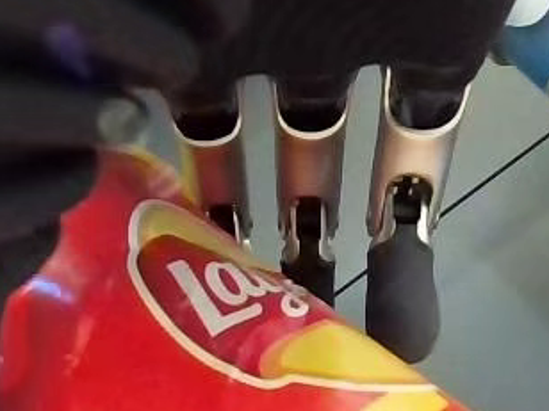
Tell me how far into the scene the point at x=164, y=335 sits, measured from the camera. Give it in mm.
I'd say 90 mm.
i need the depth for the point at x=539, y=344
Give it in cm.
I'd estimate 28.7 cm.
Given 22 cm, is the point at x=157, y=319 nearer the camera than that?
Yes.
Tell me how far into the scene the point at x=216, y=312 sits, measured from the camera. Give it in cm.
Close to 9.4 cm.
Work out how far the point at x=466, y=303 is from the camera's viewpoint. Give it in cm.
Approximately 29.7 cm.
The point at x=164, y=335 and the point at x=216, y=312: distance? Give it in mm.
Close to 10 mm.
